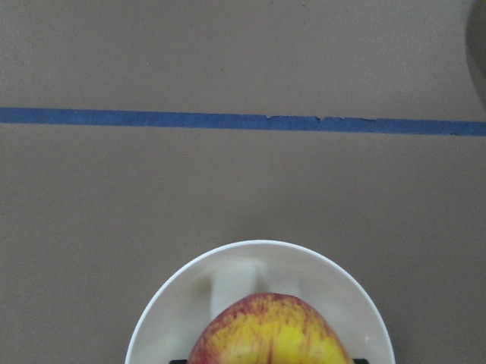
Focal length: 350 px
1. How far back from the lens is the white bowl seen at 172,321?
7 inches
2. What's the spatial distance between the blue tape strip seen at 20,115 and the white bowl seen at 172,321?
6 inches
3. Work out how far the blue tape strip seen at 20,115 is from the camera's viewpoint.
8 inches
